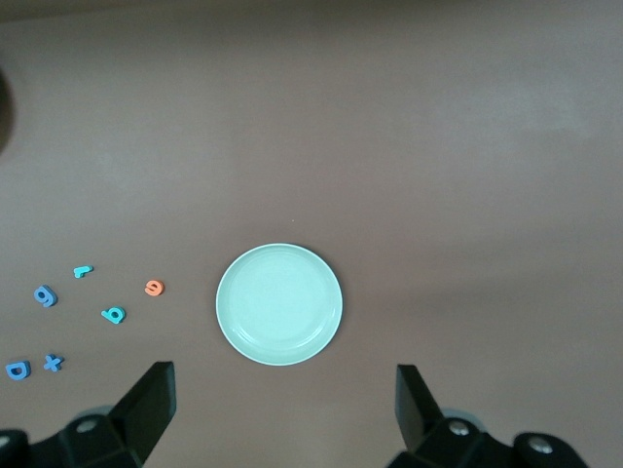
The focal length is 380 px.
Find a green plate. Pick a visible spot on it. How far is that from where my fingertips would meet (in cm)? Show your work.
Where the fingertips would meet: at (289, 372), depth ≈ 16.4 cm
Green plate: at (277, 294), depth ≈ 61.0 cm
Ahead = object depth - fingertip depth = 61.0 - 16.4 = 44.6 cm
Right of the fingertips ≈ -4.7 cm
Down from the fingertips ≈ 3.6 cm
Straight-line distance = √(ahead² + right² + down²) = √(44.6² + (-4.7)² + 3.6²) = 45.0 cm
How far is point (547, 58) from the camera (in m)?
0.574
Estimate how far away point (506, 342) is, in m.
0.628
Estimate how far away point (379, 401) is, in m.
0.640
